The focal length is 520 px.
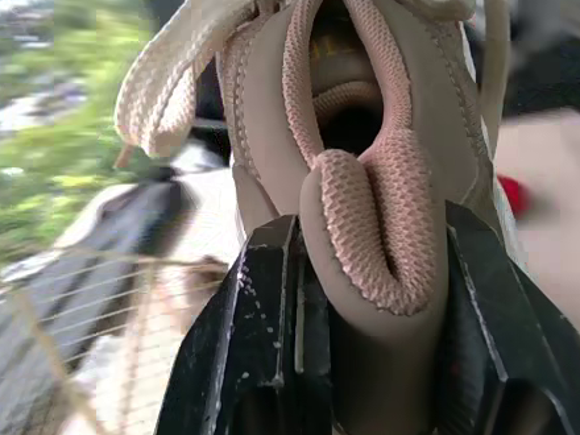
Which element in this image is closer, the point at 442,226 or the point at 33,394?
the point at 442,226

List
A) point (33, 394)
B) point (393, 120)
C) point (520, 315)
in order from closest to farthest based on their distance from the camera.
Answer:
point (520, 315)
point (393, 120)
point (33, 394)

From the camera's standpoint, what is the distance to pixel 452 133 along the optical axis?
0.320 ft

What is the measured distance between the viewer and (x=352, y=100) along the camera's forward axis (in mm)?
105

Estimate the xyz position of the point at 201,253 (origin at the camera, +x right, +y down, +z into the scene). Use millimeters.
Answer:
(-101, 40, 612)

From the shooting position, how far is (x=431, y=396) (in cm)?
7.2

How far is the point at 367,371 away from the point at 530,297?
2.2cm

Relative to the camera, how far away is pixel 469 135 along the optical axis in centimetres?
10.3

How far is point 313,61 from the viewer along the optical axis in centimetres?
10.6

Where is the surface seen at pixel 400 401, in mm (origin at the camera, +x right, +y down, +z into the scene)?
(15, 25, 71)

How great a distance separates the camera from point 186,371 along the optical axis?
6.3 cm

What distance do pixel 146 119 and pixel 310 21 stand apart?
42mm

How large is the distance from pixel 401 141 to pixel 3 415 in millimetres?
478

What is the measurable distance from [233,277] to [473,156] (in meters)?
0.060

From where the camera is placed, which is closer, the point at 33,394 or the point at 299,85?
the point at 299,85

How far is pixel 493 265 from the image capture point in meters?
0.066

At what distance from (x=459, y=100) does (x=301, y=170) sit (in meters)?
0.037

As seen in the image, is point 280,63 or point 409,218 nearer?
point 409,218

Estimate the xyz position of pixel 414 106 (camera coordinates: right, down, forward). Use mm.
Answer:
(23, -20, 92)

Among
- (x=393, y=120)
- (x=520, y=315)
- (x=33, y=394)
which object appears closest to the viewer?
(x=520, y=315)

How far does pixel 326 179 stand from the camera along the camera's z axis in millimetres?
71

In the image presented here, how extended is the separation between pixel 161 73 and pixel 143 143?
0.055 ft

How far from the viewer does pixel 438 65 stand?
101mm
